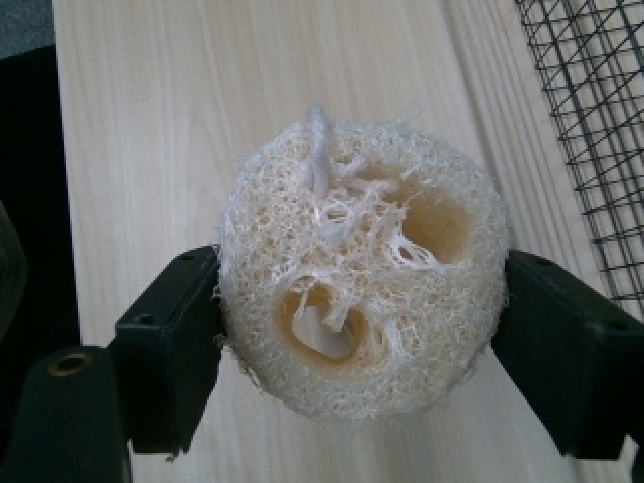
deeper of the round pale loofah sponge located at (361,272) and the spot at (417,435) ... The spot at (417,435).
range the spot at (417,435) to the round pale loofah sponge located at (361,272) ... 15.0 centimetres.
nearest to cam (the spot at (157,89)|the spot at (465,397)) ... The spot at (465,397).
